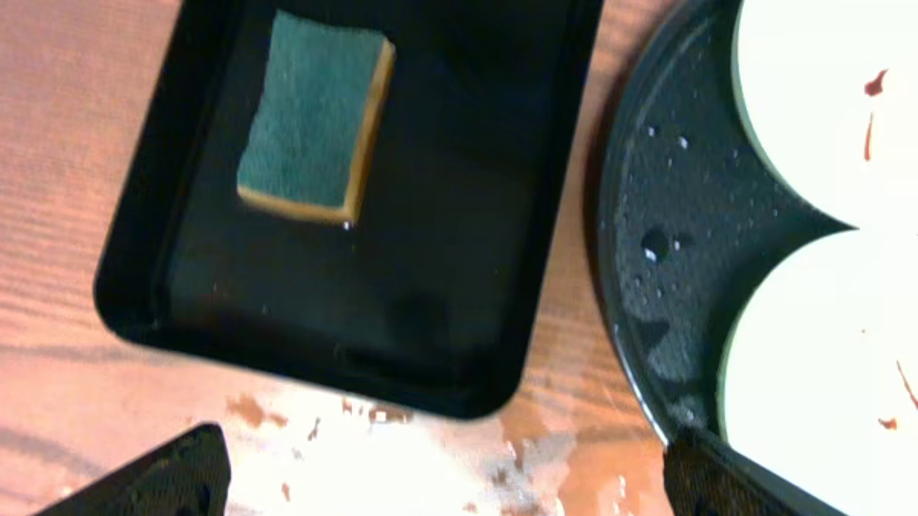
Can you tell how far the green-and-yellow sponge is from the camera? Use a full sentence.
The depth of the green-and-yellow sponge is 23.2cm.

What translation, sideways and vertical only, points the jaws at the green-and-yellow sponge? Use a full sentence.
In the wrist camera view, aligning the jaws with the green-and-yellow sponge takes a move of 6.0cm left and 3.8cm up.

